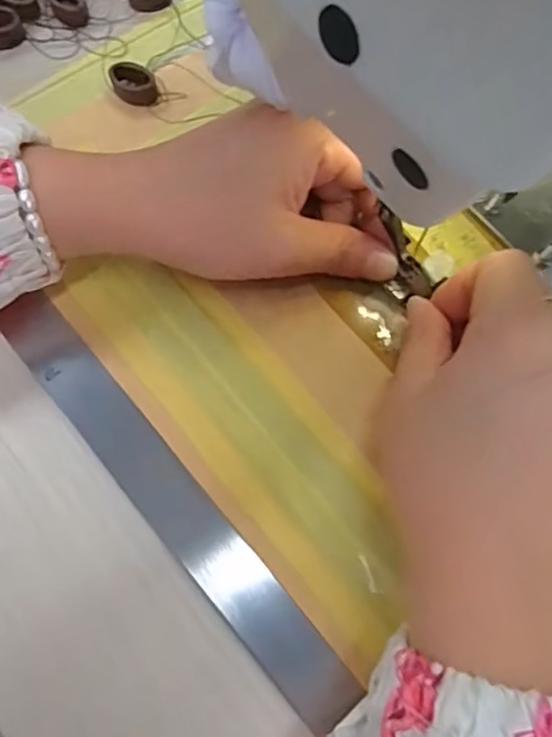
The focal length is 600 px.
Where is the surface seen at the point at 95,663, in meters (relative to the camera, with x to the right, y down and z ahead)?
(-0.062, 0.101, 0.209)

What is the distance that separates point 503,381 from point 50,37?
260mm

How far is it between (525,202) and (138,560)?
20.7cm

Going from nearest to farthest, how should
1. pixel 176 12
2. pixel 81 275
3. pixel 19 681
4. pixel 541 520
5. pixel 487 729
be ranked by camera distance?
pixel 487 729, pixel 541 520, pixel 19 681, pixel 81 275, pixel 176 12

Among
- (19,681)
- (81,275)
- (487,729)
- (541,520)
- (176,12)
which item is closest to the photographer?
(487,729)

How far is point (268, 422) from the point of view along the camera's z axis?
0.228m

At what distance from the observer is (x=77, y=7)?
0.281 meters

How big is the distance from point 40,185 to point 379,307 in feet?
0.441

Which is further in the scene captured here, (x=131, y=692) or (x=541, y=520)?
(x=131, y=692)

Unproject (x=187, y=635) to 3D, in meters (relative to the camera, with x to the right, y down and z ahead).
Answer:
(-0.031, 0.094, 0.213)

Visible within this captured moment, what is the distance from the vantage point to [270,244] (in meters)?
0.218

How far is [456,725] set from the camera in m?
0.141

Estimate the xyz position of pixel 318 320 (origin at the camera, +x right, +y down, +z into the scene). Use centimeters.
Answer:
(1.7, -2.0, 24.6)

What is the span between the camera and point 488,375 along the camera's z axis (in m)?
0.171

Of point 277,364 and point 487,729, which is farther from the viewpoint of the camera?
point 277,364

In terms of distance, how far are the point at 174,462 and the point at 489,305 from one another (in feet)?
0.425

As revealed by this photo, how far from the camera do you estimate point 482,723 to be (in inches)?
5.51

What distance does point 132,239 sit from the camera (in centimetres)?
22.0

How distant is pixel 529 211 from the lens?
0.245 meters

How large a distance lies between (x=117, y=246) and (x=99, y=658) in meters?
0.146

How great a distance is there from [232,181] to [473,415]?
11.1 centimetres

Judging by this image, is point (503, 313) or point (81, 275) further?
point (81, 275)

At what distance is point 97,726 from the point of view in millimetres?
202
